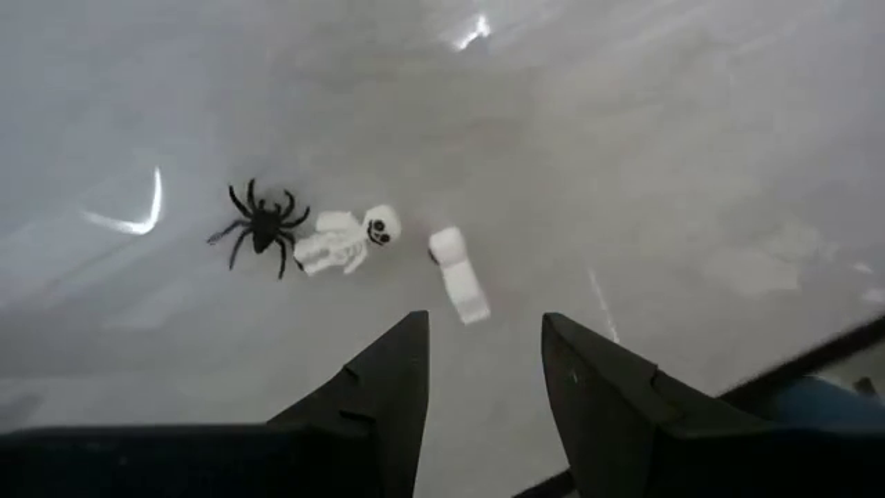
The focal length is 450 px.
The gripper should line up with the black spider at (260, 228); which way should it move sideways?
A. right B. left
B
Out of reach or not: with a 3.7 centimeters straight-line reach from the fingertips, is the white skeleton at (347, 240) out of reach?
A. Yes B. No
A
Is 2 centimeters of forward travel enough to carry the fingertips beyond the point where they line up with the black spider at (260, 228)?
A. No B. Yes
A
